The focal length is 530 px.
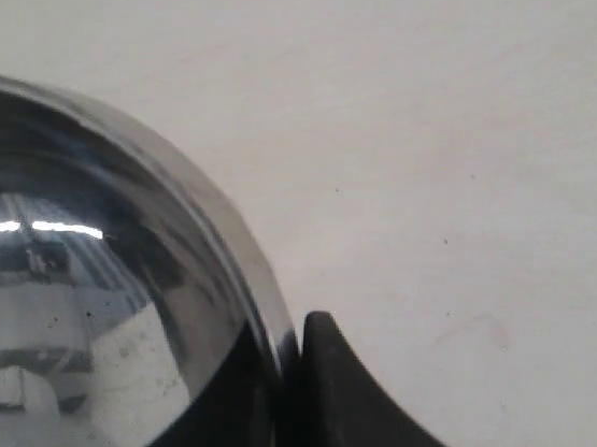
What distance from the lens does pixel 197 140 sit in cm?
19.4

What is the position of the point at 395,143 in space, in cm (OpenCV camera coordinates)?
(3.3, -2.7, 18.1)

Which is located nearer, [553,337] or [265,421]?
[265,421]

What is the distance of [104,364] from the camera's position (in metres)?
0.138

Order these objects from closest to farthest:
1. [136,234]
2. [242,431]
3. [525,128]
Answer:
1. [242,431]
2. [136,234]
3. [525,128]

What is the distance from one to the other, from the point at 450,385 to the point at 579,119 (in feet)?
0.320

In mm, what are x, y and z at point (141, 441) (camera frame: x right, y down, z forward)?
(-40, 56, 138)

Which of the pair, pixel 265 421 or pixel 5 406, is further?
pixel 5 406

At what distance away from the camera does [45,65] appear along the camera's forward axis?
20.3 cm

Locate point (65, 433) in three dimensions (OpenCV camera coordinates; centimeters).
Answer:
(-6.0, 5.4, 13.8)

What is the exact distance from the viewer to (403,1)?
17.6 cm

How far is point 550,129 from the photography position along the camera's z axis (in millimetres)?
172

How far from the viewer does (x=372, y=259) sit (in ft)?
0.614

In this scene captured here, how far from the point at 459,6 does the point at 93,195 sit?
128mm

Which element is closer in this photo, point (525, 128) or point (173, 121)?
point (525, 128)

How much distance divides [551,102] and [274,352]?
0.424 feet

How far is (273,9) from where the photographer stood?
0.184 meters

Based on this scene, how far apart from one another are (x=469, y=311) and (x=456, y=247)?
0.022 metres

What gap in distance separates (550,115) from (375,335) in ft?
0.306

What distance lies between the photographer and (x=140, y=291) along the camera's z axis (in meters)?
0.137

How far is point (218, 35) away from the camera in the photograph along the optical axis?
0.189 meters

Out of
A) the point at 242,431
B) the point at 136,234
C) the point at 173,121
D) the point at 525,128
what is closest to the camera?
the point at 242,431
